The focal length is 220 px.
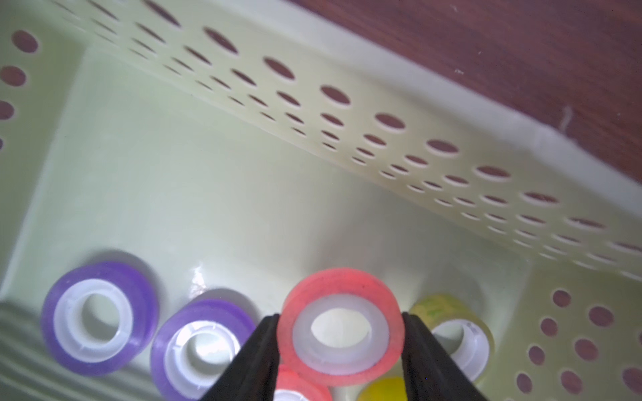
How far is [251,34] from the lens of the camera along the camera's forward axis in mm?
56

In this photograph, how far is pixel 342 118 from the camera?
7.5cm

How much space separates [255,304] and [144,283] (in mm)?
58

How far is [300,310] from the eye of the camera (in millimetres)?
84

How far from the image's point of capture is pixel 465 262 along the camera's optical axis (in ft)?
0.437

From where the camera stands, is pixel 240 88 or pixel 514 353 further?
pixel 514 353

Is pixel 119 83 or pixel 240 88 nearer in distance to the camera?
pixel 240 88

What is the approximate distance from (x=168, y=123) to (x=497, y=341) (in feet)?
0.716

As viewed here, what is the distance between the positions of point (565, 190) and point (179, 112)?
6.26 inches

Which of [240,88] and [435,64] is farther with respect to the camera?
[435,64]

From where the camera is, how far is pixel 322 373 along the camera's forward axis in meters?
0.090

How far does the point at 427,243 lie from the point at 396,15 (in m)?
0.124

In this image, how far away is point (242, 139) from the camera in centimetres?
12.1

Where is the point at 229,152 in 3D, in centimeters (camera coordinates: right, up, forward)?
(-5.6, 2.5, 12.2)

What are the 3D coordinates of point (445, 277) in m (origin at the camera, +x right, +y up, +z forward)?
(0.067, -0.042, 0.133)

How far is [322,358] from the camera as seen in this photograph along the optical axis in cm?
9.2

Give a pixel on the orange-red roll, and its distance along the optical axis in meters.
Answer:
(346, 281), 0.084 meters

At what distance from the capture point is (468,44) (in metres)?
0.131
